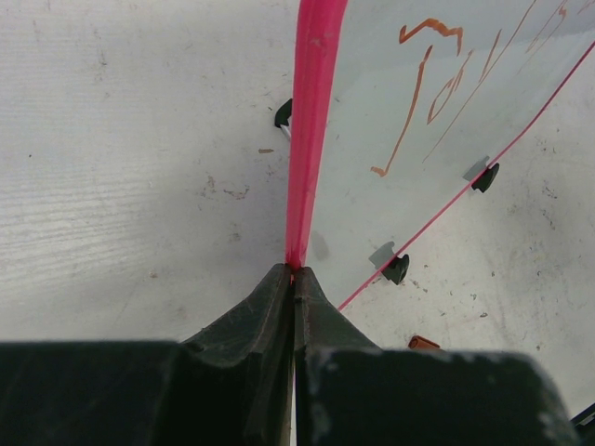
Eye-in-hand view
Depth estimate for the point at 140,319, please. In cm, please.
26.3 cm
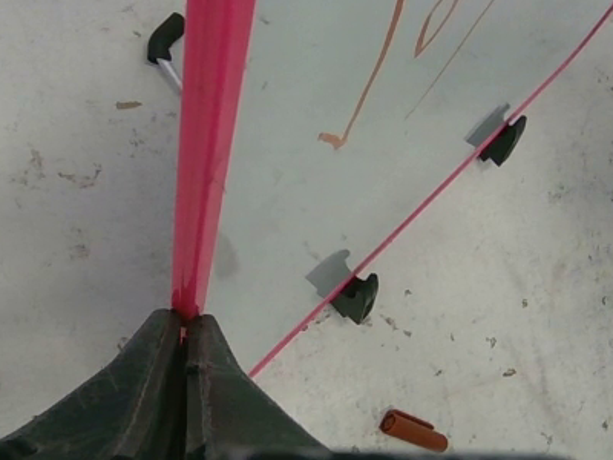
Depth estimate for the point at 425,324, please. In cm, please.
38.9 cm
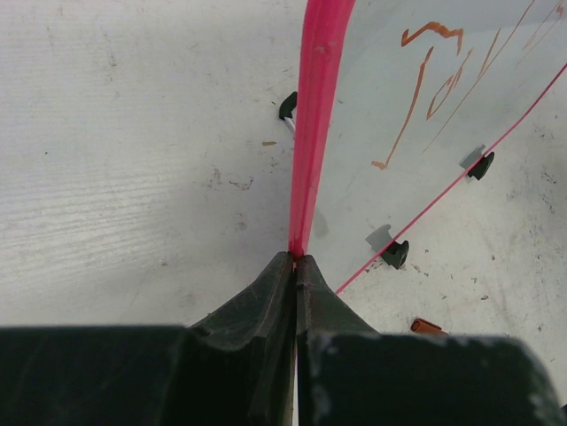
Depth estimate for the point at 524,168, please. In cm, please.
43.3 cm
